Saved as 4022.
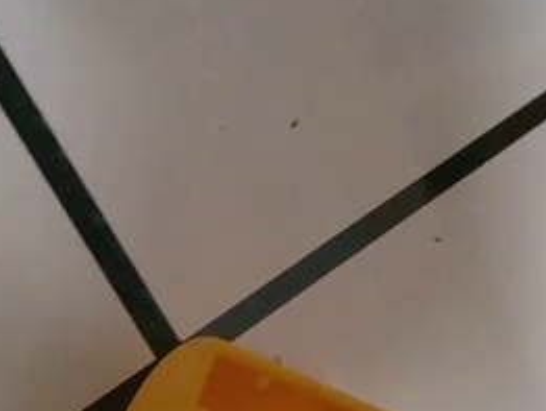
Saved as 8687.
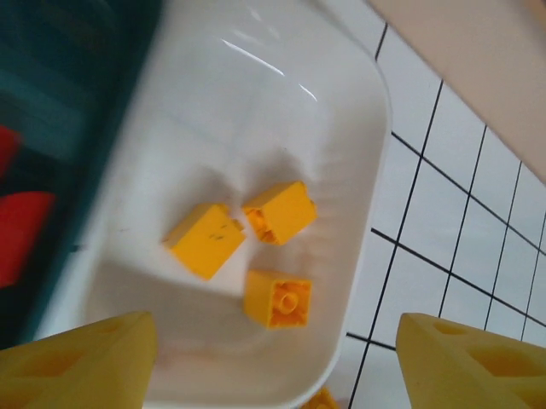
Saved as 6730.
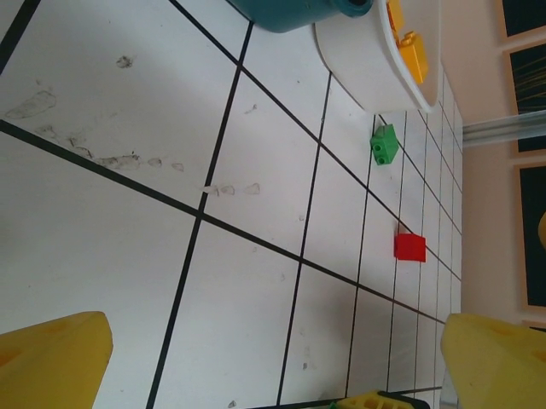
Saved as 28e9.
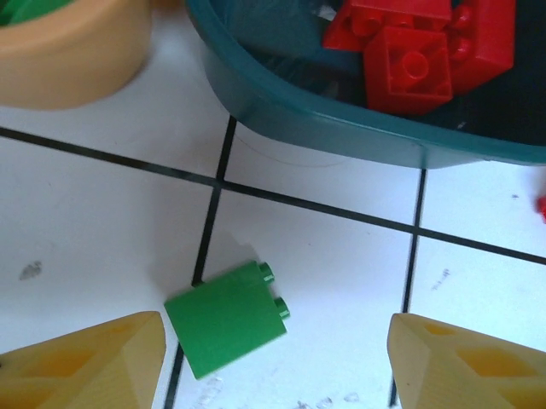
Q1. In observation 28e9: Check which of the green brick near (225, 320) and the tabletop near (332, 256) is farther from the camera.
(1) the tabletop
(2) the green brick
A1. (1)

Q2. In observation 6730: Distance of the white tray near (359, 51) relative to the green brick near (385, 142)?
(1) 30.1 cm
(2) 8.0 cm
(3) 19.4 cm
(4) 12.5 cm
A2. (4)

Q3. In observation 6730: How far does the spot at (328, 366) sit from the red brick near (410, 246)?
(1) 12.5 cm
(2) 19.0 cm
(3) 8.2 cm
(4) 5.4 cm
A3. (2)

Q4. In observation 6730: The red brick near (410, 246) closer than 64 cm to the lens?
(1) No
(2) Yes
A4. (2)

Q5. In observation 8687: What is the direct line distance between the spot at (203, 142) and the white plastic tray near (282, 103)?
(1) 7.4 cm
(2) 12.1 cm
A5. (1)

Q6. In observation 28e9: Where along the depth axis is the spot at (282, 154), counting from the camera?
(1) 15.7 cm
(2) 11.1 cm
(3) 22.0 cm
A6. (1)

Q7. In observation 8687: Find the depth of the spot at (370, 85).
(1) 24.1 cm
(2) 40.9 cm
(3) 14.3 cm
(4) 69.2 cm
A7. (1)

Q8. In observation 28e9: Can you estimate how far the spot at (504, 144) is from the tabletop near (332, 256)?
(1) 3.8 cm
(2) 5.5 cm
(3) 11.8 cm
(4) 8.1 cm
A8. (4)

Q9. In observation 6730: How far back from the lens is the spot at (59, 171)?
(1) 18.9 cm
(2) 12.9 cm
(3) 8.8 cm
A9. (2)

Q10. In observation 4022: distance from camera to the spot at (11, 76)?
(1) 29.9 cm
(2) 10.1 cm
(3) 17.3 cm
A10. (2)

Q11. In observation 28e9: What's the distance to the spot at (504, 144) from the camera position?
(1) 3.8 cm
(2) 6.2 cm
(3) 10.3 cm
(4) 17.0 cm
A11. (3)

